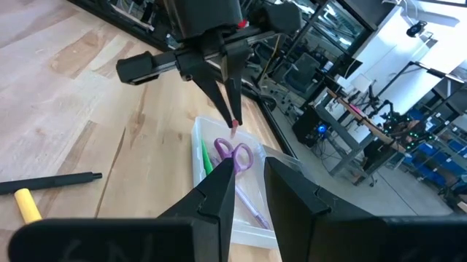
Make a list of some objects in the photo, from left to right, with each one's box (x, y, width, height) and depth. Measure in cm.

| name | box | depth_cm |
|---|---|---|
| wooden workbench | [0, 0, 279, 261] | 29.2 |
| black marker | [0, 172, 102, 23] | 20.4 |
| yellow marker | [15, 188, 27, 36] | 18.1 |
| white plastic bin | [192, 116, 86, 133] | 26.2 |
| green pen | [201, 139, 12, 36] | 34.3 |
| purple pen | [235, 186, 36, 43] | 32.1 |
| black office chair | [284, 53, 36, 46] | 404.2 |
| wooden workbench | [327, 90, 79, 63] | 301.9 |

